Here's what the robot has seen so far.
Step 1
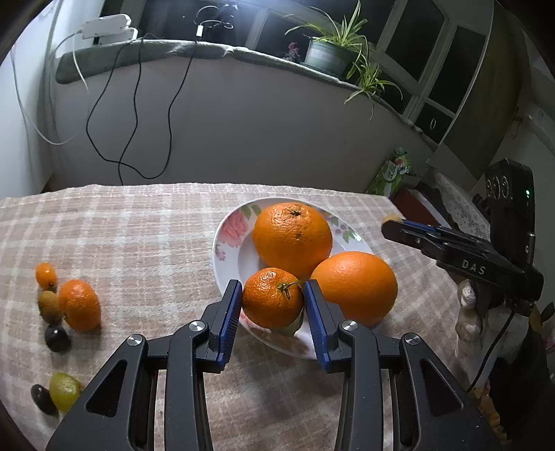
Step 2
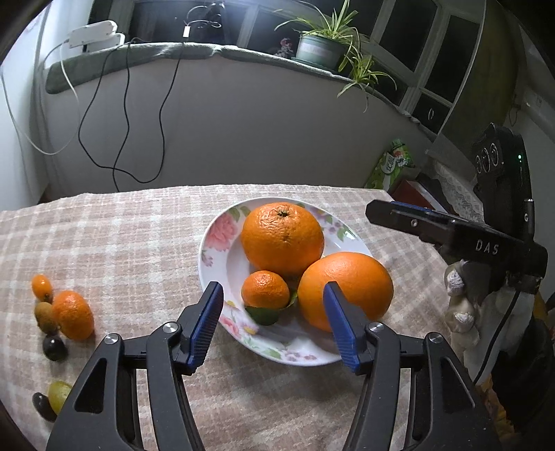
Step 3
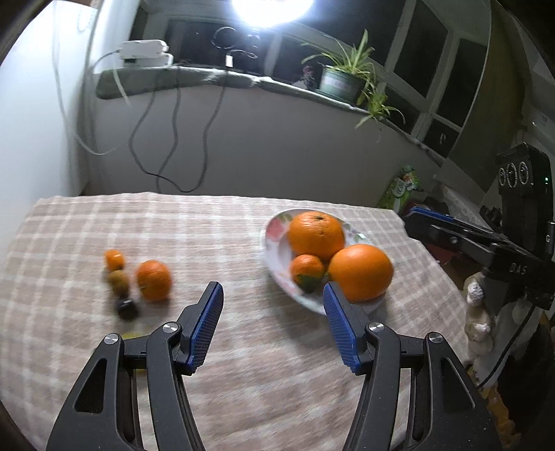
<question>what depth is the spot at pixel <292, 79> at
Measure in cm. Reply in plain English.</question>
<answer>Maybe 106.2 centimeters.</answer>
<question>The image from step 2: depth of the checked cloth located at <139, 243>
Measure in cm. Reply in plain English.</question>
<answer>Its depth is about 18.8 centimeters.</answer>
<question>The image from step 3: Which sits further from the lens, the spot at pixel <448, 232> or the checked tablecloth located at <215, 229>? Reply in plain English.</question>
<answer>The checked tablecloth located at <215, 229> is deeper.</answer>
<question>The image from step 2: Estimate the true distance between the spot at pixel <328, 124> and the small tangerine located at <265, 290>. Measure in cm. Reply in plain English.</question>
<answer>Around 60.7 centimeters.</answer>
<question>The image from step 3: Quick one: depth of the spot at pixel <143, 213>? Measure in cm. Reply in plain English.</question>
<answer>Roughly 26.5 centimeters.</answer>
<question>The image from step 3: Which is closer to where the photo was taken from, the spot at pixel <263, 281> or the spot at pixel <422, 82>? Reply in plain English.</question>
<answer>The spot at pixel <263, 281> is nearer the lens.</answer>
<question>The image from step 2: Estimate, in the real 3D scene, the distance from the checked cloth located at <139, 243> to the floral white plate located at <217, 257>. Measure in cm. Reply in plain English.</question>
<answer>About 9.2 centimeters.</answer>
